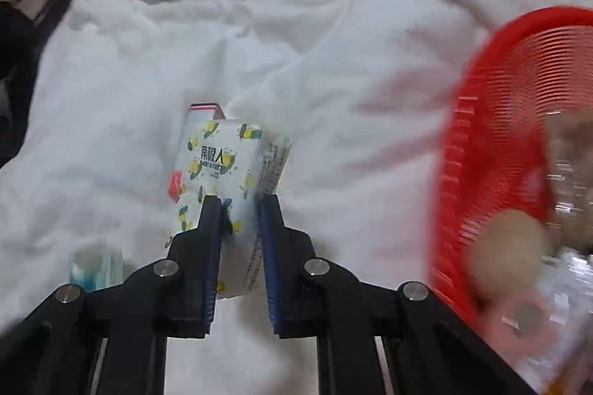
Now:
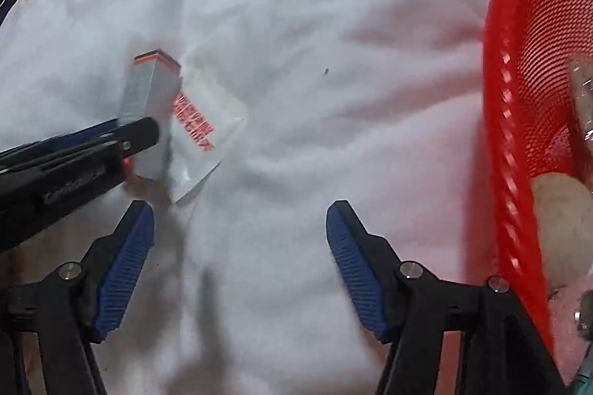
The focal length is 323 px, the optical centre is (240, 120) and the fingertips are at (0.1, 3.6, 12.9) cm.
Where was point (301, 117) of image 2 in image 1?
[319, 167]
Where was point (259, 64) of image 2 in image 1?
[290, 119]
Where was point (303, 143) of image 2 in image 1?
[319, 186]
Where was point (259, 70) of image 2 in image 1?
[291, 126]
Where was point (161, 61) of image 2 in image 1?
[216, 112]
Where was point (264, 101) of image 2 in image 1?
[293, 152]
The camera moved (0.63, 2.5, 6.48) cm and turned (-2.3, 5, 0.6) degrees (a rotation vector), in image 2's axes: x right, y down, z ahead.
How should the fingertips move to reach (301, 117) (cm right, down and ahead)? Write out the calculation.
Match in image 1: (319, 167)
Lens distortion: too large to triangulate
Estimated depth ≈ 15.8 cm
Right of the camera = (x - centre x) · depth / focal length = (301 - 240) · 15.8 / 323 = 3.0 cm
Down from the camera = (y - centre y) · depth / focal length = (117 - 120) · 15.8 / 323 = -0.1 cm
Offset = (right, down, depth) - fingertips = (3.0, -0.1, 15.8) - (0.1, 3.6, 12.9) = (2.9, -3.7, 2.9) cm
Between the fingers? no
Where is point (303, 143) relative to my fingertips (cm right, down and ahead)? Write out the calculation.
Match in image 1: (319, 186)
Lens distortion: too large to triangulate
Estimated depth ≈ 15.3 cm
Right of the camera = (x - centre x) · depth / focal length = (303 - 240) · 15.3 / 323 = 3.0 cm
Down from the camera = (y - centre y) · depth / focal length = (143 - 120) · 15.3 / 323 = 1.1 cm
Offset = (right, down, depth) - fingertips = (3.0, 1.1, 15.3) - (0.1, 3.6, 12.9) = (2.9, -2.5, 2.4) cm
Between the fingers? no
